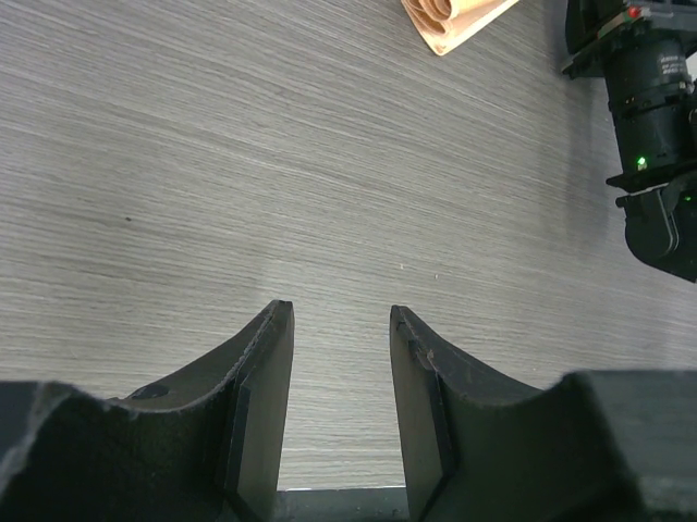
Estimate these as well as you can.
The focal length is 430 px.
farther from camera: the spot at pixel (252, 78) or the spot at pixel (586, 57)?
The spot at pixel (586, 57).

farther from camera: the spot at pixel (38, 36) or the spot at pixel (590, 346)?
The spot at pixel (590, 346).

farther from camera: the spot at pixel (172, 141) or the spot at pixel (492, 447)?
The spot at pixel (172, 141).

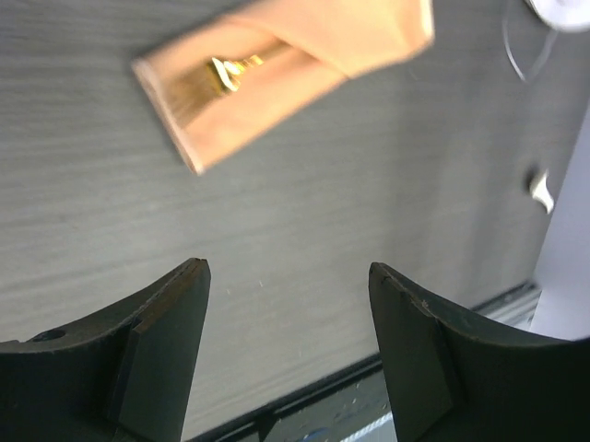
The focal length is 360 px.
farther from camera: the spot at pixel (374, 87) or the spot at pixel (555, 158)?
The spot at pixel (555, 158).

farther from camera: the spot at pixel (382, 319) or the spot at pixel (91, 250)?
The spot at pixel (91, 250).

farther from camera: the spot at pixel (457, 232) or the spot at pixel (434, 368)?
The spot at pixel (457, 232).

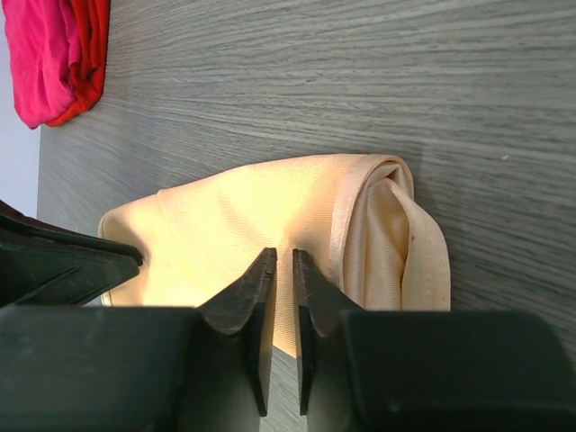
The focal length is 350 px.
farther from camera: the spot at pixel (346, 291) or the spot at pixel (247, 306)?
The spot at pixel (346, 291).

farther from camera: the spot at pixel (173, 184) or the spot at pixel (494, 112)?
The spot at pixel (173, 184).

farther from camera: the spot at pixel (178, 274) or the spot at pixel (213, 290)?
The spot at pixel (178, 274).

